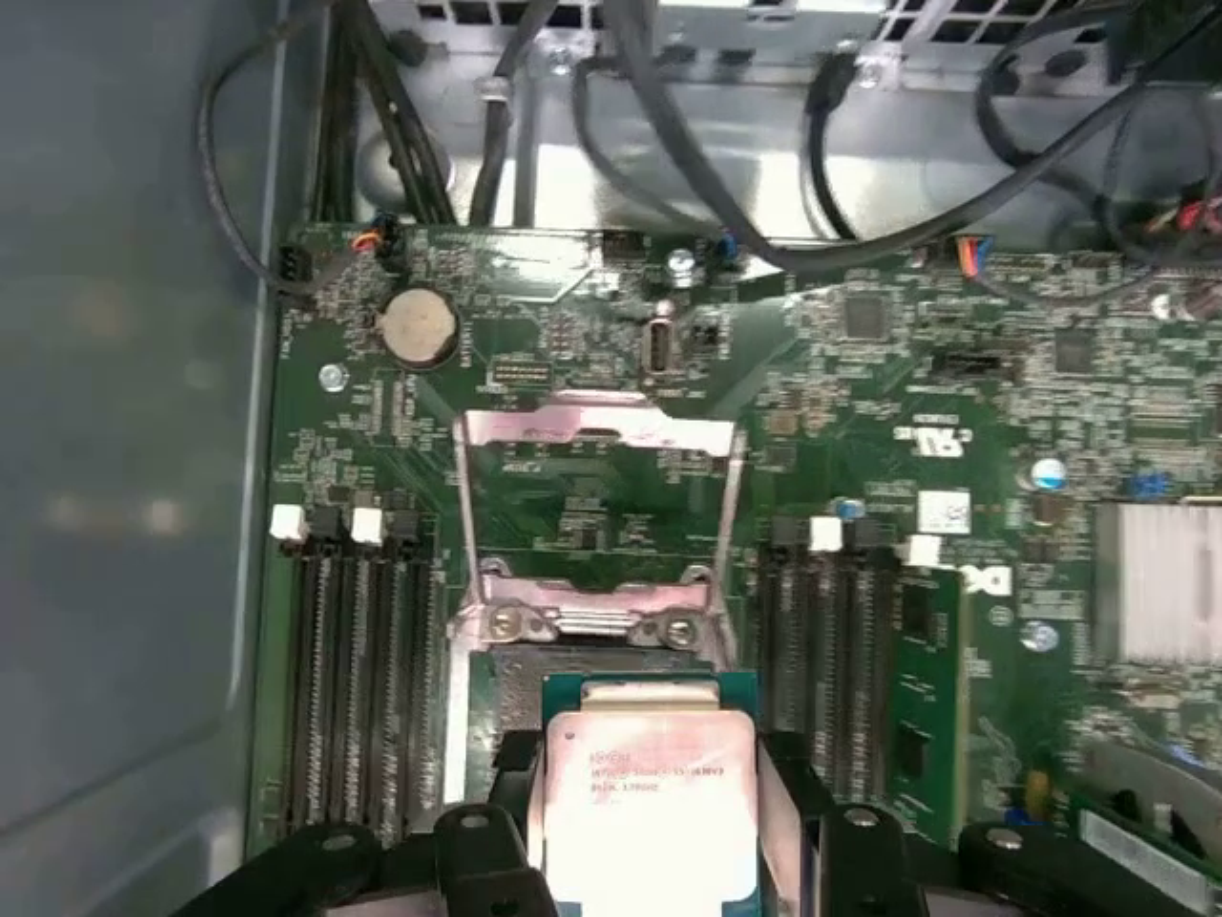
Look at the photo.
Do you have the cpu cover in sight?
Answer: yes
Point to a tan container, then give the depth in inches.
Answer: no tan container visible
is there a round coin battery here
Answer: yes
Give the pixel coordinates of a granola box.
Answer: not visible
